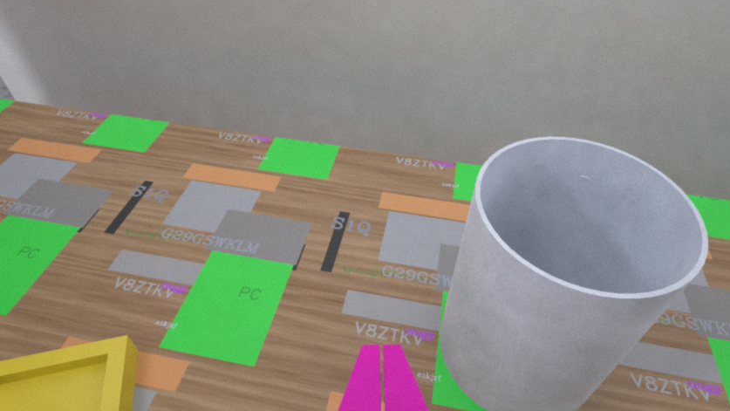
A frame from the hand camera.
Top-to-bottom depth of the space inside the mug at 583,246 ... 11.1 centimetres
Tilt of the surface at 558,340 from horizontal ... 90°
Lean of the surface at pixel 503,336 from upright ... 0°
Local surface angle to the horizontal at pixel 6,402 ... 0°
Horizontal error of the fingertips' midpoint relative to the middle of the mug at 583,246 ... 10.8 centimetres
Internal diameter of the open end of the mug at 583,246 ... 8.4 centimetres
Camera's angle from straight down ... 44°
